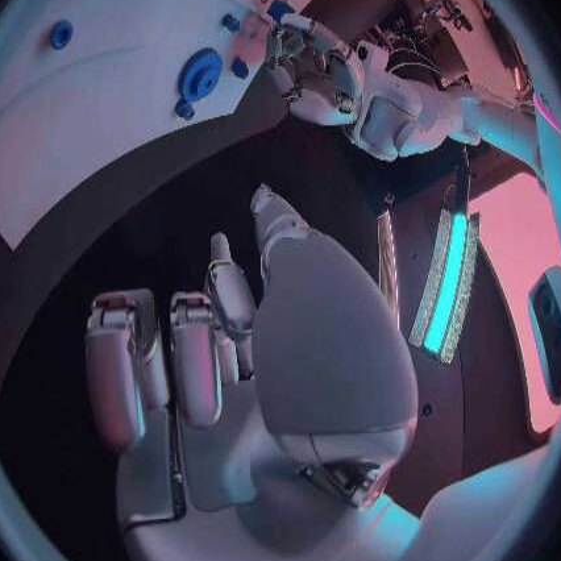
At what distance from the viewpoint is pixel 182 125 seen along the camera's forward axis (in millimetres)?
203

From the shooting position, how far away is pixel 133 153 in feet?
0.526

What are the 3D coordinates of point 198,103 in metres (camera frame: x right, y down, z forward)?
(-0.117, -0.208, 0.192)

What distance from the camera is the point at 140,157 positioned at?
178mm

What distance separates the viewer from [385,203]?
2.544 meters

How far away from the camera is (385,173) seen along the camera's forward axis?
7.733 feet

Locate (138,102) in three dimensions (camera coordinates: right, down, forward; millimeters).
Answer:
(-139, -144, 107)

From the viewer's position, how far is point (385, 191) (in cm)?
246.7

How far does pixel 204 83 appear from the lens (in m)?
0.146

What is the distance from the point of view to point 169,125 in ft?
0.582

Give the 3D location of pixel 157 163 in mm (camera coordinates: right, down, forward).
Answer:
(-206, -159, 230)

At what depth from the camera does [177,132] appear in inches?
8.41
